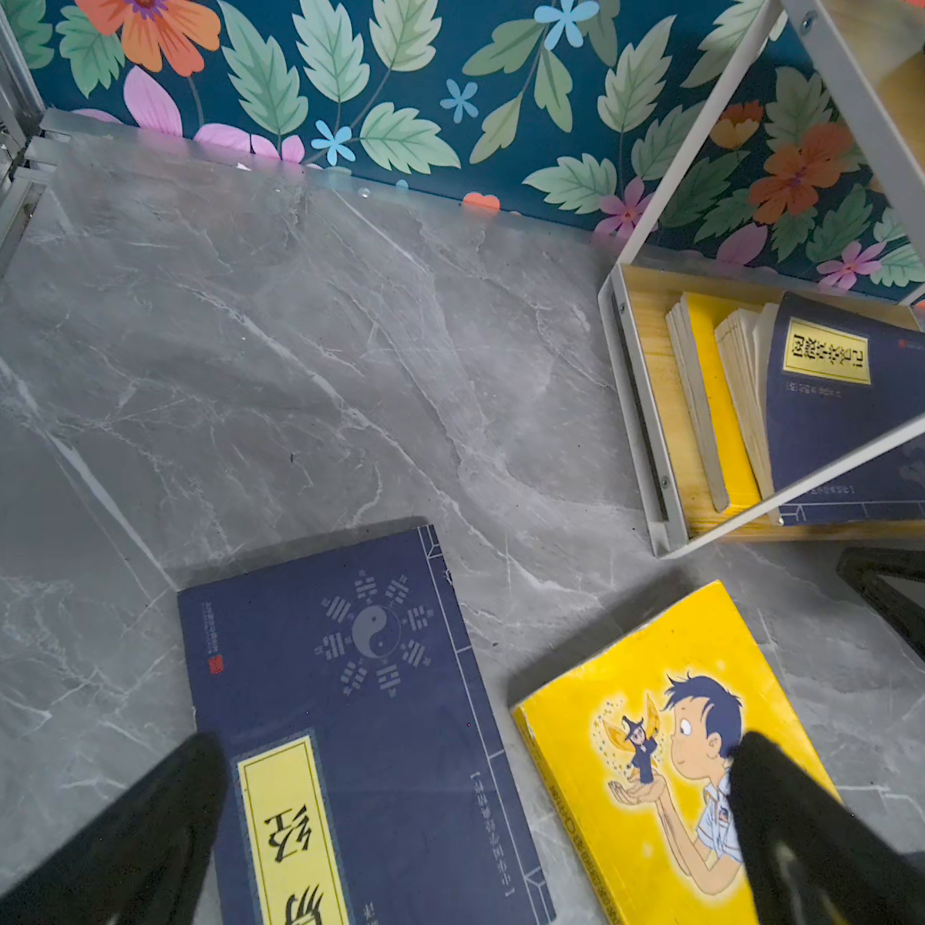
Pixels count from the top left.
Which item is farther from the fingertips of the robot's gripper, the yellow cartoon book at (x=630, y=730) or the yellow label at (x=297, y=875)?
yellow cartoon book
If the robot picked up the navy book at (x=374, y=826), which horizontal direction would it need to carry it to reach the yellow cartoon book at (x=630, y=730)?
right
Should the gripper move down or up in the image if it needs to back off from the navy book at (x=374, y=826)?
up
